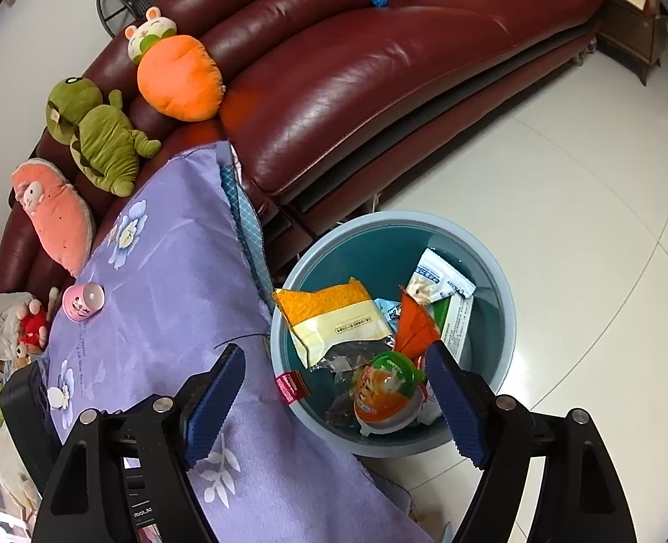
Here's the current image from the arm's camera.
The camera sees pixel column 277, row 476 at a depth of 0.18 m.
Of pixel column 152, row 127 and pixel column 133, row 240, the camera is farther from pixel column 152, row 127.
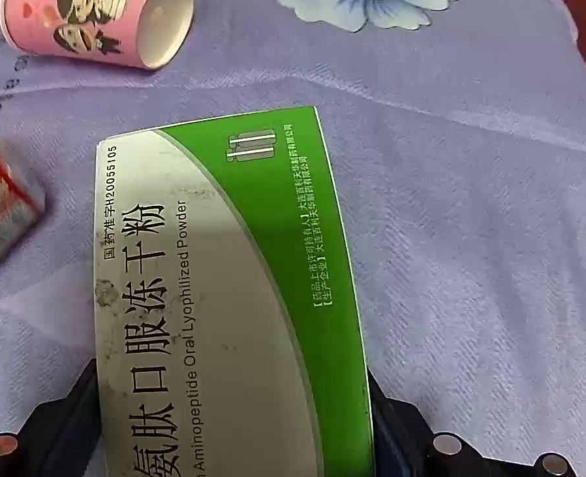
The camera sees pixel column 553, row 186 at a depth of 0.16 m.
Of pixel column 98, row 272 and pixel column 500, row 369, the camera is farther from pixel column 500, row 369.
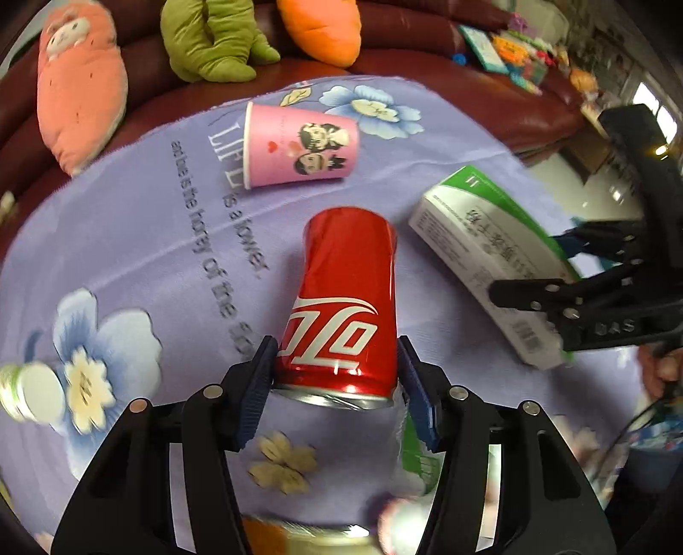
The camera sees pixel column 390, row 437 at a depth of 0.13 m.
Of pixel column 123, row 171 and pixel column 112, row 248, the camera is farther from pixel column 123, row 171.
